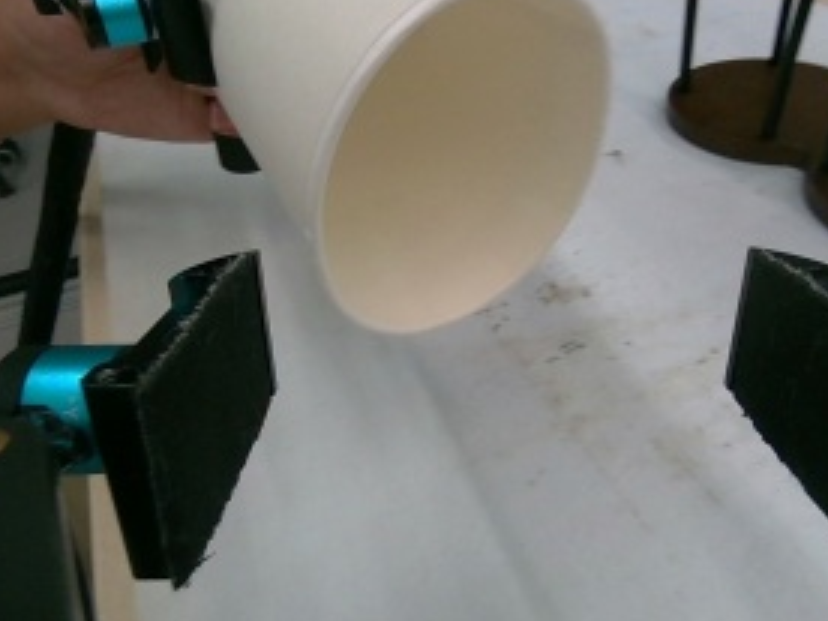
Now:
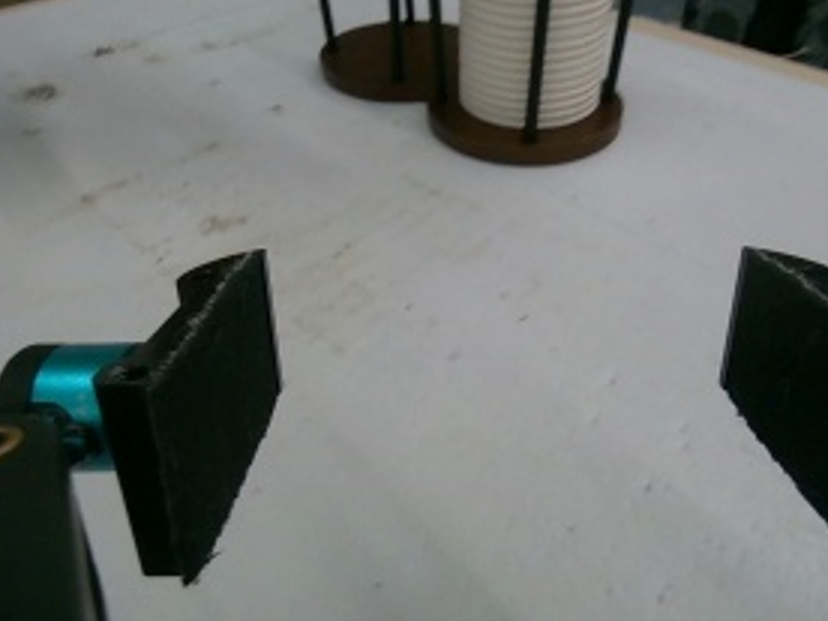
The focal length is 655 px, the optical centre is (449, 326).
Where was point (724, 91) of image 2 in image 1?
out of view
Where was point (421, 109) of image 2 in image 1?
[795, 177]
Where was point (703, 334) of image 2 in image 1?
out of view
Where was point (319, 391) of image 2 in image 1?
[692, 555]
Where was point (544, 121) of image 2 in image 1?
out of view
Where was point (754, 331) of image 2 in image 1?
on the gripper
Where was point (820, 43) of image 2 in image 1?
out of view
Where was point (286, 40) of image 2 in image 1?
[621, 69]
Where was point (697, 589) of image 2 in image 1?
out of view
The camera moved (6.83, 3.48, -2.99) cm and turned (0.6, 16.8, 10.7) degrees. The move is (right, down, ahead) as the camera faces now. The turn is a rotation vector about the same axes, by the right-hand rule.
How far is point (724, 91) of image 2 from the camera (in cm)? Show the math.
Same point in image 1: out of view, so can't triangulate
Estimated depth ≈ 38.5 cm
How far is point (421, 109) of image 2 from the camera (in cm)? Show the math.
Same point in image 1: (795, 177)
Lens distortion: small
Without the rotation = (795, 177) rotated by (-0.6, -16.8, -10.7) degrees = (549, 159)
Shift in x = 549 - 421 = 128 px
Pixels from centre = 549 - 449 = 100 px
Depth = (focal length × move right - pixels from centre × move ahead) / shift = (655 × 6.83 - 100 × (-2.99)) / 128 = (4473.65 - (-299)) / 128 = 4772.65 / 128 = 37.3 cm
